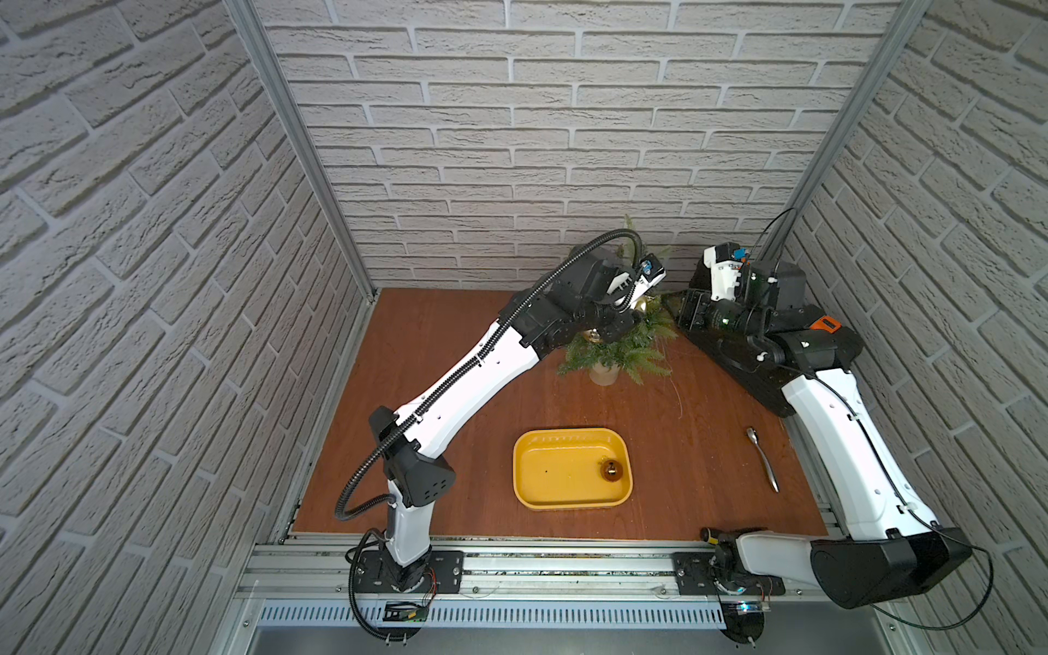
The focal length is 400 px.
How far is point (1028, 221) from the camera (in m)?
0.537
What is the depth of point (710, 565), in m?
0.757
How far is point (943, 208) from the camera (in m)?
0.657
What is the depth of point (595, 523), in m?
0.818
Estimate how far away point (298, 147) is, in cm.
88.1
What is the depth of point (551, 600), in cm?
73.2
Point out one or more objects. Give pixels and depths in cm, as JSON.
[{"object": "white tree pot", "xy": [600, 376], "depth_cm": 100.3}, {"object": "metal spoon", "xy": [752, 433], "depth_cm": 92.2}, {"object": "yellow black screwdriver handle", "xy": [712, 536], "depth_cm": 78.0}]
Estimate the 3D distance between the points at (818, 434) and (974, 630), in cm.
51.7
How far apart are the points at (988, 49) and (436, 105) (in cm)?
93.1
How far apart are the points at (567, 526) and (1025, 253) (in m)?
0.839
